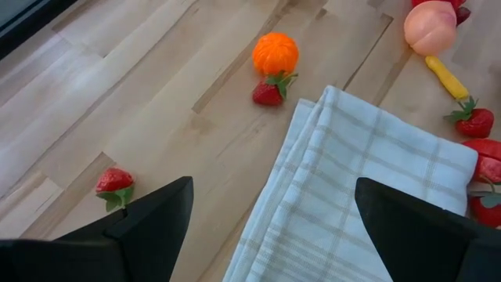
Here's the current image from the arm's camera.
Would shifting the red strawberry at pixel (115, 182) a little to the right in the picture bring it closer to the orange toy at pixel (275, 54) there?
Yes
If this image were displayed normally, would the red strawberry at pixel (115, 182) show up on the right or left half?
Left
